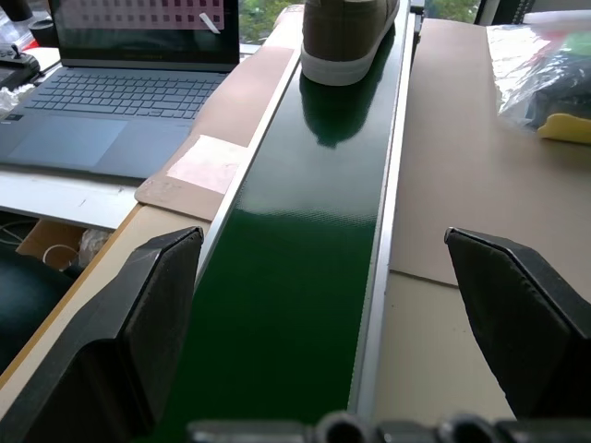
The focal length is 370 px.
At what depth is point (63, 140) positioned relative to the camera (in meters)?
0.448

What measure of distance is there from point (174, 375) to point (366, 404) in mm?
83

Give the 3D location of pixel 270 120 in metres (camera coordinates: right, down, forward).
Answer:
(-0.017, -0.069, 0.243)

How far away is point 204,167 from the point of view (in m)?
0.289

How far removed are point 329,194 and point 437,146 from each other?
16.9cm

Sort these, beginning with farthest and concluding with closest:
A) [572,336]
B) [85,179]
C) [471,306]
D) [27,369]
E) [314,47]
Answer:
[85,179] → [314,47] → [27,369] → [471,306] → [572,336]

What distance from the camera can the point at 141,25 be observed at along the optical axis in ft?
1.739

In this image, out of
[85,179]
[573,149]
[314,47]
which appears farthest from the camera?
[85,179]

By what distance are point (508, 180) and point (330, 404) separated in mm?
244

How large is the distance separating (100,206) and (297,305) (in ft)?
1.018

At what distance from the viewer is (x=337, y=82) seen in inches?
10.35

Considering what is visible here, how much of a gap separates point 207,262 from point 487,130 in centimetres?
28.8

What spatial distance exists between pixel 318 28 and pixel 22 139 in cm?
41.8

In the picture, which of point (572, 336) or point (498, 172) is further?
point (498, 172)

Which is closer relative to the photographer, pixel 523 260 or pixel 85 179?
pixel 523 260

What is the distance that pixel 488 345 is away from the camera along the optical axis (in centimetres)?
8.3

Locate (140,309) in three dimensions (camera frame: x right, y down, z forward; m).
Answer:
(-0.027, 0.015, 0.064)

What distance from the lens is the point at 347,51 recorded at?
250 millimetres

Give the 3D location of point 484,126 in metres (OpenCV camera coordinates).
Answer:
(0.175, -0.090, 0.333)

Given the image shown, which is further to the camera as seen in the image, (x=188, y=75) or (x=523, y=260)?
(x=188, y=75)

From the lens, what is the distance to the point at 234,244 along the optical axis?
0.181 metres

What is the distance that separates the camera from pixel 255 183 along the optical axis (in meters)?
0.207

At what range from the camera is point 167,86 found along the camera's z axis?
52.0cm
